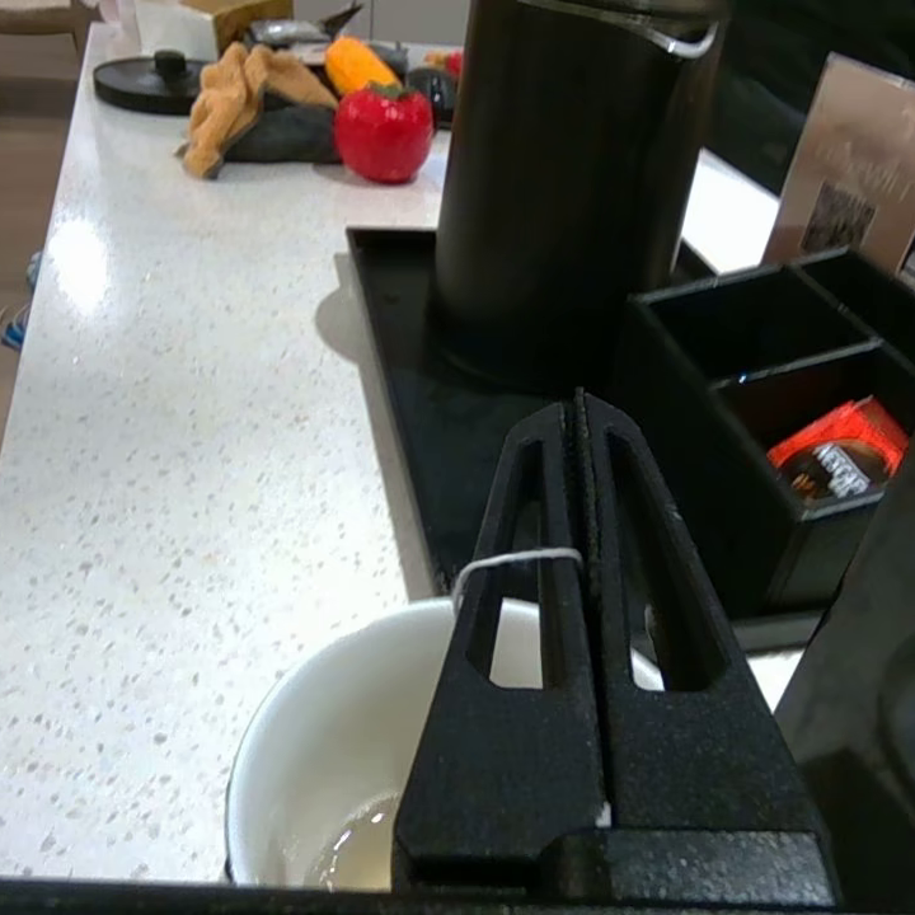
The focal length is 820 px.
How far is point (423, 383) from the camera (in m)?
0.42
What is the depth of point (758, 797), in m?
0.07
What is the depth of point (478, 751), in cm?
7.0
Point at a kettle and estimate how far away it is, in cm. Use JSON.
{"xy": [589, 71], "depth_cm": 33.8}
